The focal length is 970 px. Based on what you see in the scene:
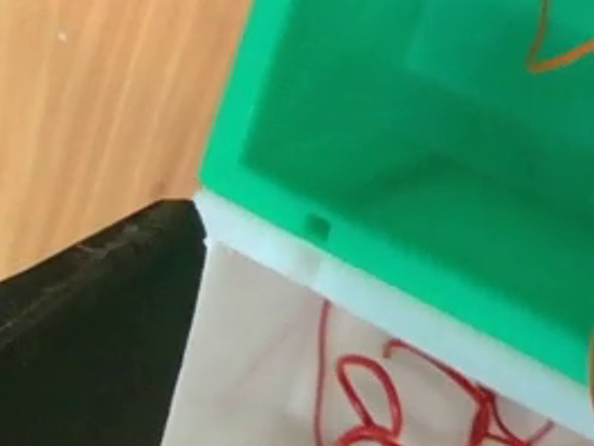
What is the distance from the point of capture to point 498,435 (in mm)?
294

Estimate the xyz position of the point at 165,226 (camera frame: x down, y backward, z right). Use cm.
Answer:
(0.0, -14.1, -1.8)

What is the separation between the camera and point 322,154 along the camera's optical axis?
0.26 metres

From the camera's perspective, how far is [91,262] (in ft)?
0.40

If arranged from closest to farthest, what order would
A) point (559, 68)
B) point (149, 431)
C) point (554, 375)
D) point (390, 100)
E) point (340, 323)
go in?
point (149, 431) → point (554, 375) → point (559, 68) → point (390, 100) → point (340, 323)

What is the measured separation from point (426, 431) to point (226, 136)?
131 millimetres

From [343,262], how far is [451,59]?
87 millimetres

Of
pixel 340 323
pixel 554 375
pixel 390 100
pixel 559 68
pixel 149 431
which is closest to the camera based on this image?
pixel 149 431

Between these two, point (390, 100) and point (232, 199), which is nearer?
point (232, 199)

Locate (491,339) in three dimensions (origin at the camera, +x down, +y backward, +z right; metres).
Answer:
(0.026, -0.215, 0.043)

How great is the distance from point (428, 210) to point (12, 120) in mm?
195

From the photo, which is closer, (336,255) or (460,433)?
(336,255)

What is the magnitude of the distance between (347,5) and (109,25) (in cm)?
13.1

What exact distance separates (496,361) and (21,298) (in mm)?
129

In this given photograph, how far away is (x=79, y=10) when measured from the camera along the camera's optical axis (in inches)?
14.03

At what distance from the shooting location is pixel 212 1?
12.92 inches

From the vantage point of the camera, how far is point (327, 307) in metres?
0.32

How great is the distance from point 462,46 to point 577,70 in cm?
3.6

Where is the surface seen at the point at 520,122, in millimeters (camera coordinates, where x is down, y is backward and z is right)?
(-29, -278, 65)

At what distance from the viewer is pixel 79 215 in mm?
374

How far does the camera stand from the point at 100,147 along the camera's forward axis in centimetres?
36.4

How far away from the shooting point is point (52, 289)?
11.4 centimetres

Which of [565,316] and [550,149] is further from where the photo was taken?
[550,149]
